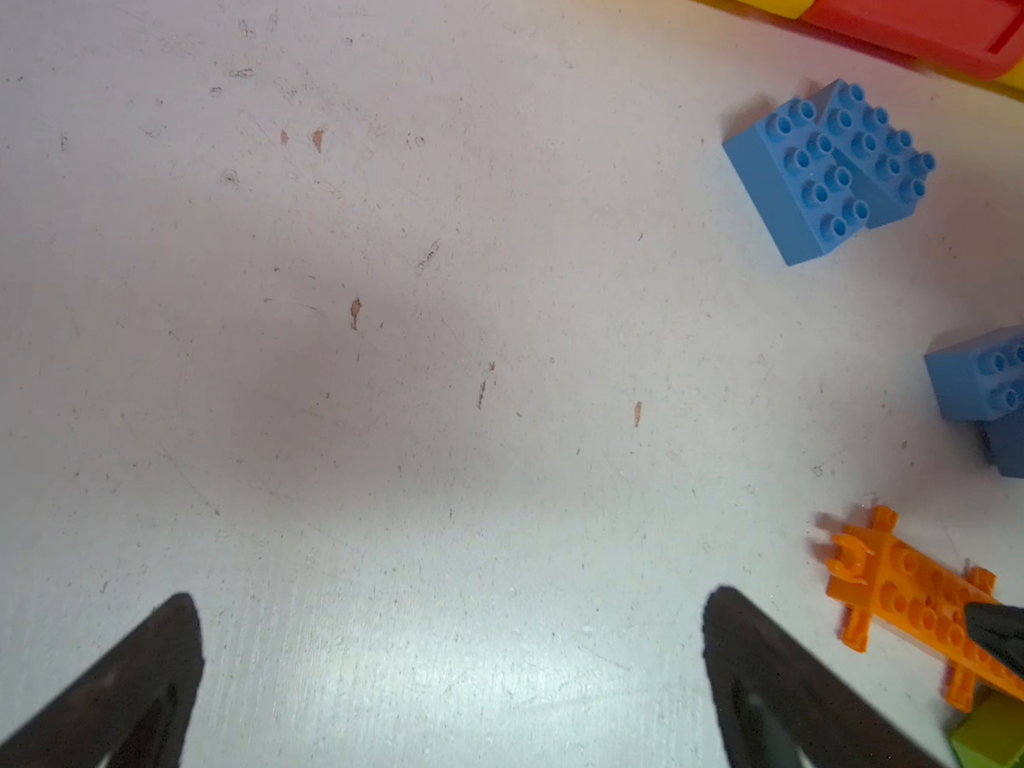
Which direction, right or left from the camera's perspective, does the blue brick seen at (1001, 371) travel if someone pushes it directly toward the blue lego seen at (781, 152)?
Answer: Left
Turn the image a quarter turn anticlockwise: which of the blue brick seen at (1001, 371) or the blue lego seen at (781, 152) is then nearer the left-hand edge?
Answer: The blue lego
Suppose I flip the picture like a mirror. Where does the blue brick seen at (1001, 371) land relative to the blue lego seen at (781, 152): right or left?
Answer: Left
